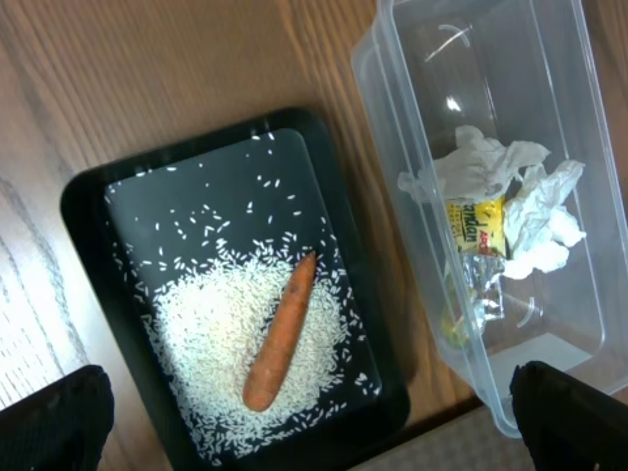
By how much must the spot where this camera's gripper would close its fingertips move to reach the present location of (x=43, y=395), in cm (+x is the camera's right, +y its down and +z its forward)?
(-4.6, -0.5, -2.1)

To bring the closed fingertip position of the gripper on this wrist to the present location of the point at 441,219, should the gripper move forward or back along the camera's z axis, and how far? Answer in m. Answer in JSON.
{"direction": "forward", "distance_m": 0.175}

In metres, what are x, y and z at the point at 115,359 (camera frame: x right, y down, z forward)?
(-0.156, 0.097, 0.330)

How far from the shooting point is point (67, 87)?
0.300 m

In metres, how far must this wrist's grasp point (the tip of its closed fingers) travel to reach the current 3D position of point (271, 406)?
0.289

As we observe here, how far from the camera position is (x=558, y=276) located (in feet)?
1.212

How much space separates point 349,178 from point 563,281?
206 millimetres

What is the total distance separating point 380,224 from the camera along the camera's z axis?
1.196 feet

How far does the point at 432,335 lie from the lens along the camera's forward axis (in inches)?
15.29

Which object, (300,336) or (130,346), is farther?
(300,336)

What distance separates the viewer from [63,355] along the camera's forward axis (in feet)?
1.056

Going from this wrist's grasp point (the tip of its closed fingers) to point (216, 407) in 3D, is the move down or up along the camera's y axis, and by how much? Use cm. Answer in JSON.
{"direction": "down", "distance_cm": 10.9}

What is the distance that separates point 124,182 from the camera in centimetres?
31.4

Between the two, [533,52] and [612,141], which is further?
[612,141]

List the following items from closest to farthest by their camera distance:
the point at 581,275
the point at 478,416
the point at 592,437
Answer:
the point at 592,437
the point at 581,275
the point at 478,416

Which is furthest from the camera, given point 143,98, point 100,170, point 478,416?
point 478,416

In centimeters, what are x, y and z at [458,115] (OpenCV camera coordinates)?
(12.5, -10.3, 36.7)

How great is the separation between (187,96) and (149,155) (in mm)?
55

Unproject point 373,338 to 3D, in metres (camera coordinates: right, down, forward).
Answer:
(0.052, 0.090, 0.372)

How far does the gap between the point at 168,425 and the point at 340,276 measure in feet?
0.597

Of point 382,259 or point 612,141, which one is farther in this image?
point 612,141

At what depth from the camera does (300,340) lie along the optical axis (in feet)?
1.174

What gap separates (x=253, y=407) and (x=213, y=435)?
52mm

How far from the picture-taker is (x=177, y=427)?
1.119 feet

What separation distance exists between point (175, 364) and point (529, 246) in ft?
0.989

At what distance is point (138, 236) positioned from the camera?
32.1 centimetres

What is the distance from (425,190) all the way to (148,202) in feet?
0.664
